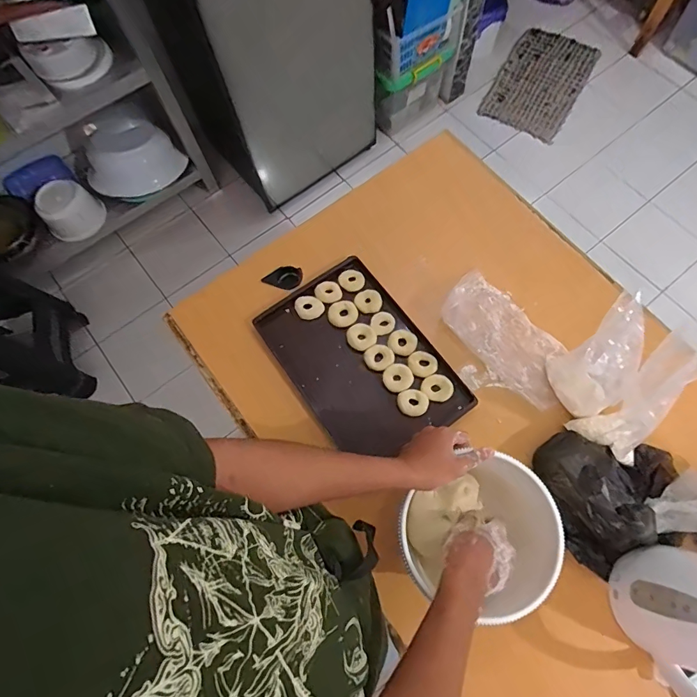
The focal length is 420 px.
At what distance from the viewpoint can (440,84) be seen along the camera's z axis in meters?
1.757

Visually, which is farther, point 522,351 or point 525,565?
point 522,351

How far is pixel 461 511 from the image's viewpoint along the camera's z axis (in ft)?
1.953

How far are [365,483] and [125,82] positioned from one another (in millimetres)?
1334

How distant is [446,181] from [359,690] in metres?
0.805

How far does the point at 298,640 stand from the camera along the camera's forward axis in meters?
0.311

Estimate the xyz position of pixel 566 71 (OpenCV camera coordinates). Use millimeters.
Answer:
(975, -1229, 1885)

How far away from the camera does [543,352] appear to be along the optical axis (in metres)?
0.759

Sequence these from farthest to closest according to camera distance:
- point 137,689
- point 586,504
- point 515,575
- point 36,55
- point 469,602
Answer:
1. point 36,55
2. point 586,504
3. point 515,575
4. point 469,602
5. point 137,689

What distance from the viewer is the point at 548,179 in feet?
5.649

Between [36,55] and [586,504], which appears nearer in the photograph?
[586,504]

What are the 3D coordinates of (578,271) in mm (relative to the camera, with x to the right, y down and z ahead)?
(456, -151, 826)

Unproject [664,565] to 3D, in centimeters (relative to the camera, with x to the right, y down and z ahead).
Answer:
(44.2, 30.3, 56.7)

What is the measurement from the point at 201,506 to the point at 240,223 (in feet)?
5.034

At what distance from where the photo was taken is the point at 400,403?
2.425ft

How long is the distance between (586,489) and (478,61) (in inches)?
79.89

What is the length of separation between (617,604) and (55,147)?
1.875m

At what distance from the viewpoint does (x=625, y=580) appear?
0.603m

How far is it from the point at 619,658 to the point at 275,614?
0.605m

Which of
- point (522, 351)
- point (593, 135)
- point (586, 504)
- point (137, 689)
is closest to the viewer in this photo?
point (137, 689)

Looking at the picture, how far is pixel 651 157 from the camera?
5.612ft

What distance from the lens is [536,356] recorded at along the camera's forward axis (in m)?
0.758

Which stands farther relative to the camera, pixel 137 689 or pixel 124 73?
pixel 124 73
